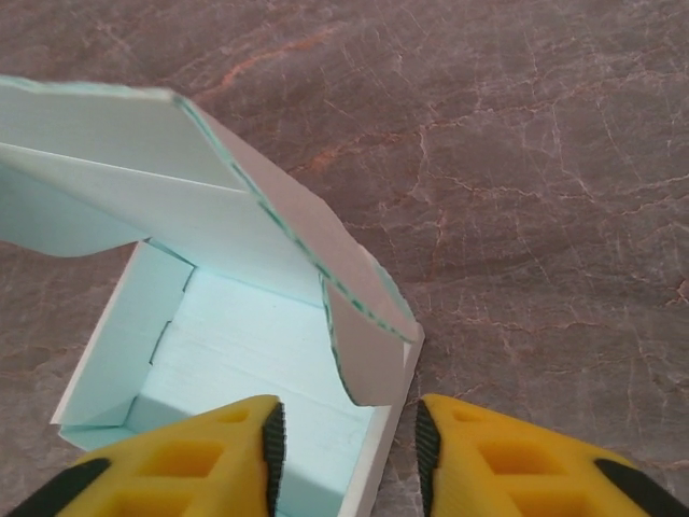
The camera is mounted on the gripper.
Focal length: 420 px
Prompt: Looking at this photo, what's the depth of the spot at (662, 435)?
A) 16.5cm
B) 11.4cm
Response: A

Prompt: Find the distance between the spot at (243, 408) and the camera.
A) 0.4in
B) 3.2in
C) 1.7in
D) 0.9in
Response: B

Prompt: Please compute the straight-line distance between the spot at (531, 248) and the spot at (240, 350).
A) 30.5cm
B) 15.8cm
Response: B

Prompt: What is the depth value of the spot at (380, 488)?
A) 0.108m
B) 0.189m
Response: B

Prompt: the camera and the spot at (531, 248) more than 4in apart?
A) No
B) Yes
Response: B

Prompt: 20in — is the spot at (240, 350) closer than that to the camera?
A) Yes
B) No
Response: A

